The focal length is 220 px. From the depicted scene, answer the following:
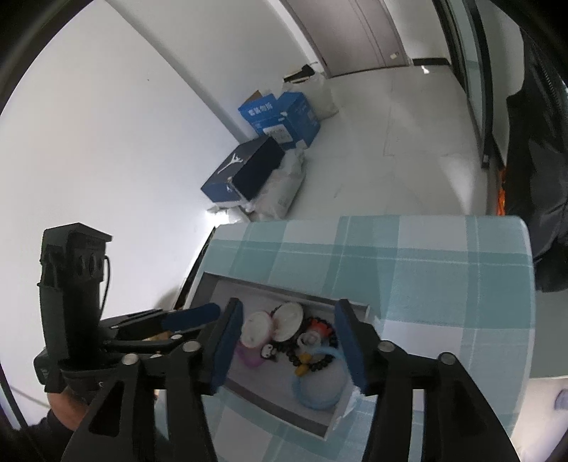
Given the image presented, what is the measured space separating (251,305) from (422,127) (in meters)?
1.119

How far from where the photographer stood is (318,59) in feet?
5.002

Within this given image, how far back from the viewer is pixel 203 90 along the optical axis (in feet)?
2.908

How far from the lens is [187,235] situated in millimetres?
962

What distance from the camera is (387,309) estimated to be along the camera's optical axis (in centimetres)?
17.7

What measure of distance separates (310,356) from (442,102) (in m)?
1.435

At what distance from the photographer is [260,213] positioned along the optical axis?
1.024 metres

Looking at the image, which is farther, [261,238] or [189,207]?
[189,207]

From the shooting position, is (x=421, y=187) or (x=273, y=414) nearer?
(x=273, y=414)

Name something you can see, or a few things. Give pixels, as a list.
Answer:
- blue ring [312, 396]

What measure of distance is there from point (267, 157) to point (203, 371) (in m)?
0.964

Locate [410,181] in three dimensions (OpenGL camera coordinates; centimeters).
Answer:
(46.3, 25.1, -72.0)

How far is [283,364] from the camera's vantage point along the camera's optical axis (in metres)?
0.196

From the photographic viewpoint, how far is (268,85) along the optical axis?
1213 mm

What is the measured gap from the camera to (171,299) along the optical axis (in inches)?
36.31

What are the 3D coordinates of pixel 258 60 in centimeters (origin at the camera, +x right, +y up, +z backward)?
(-21.8, 128.8, -110.0)

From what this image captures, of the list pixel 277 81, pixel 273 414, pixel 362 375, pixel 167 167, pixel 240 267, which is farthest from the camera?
pixel 277 81

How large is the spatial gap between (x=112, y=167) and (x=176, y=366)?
3.135 feet
